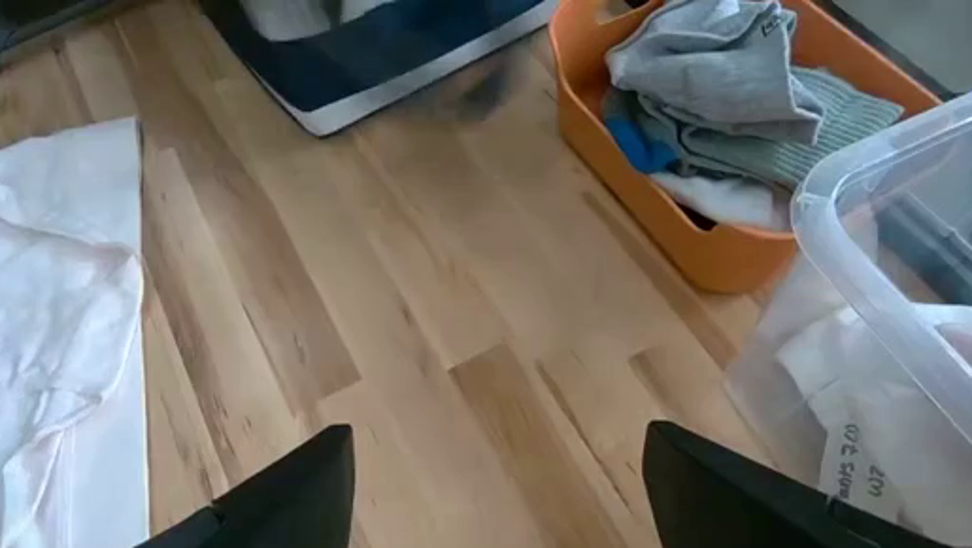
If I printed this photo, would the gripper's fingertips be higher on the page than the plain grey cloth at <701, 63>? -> no
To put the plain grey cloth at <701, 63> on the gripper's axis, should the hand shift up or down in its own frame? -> up
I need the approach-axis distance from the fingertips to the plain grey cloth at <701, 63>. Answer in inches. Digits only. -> 9.8
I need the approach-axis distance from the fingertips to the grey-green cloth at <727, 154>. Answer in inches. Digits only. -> 10.1
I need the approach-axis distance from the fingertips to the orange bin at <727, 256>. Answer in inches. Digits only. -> 8.9
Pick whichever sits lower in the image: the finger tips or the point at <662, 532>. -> the point at <662, 532>
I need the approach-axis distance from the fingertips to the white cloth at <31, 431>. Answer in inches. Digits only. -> 7.9
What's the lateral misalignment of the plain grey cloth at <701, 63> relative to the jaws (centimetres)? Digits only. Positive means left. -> -11.8
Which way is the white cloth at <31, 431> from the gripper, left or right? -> left
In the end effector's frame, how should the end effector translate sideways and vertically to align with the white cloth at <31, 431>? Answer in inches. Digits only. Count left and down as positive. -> (9.6, 4.3)
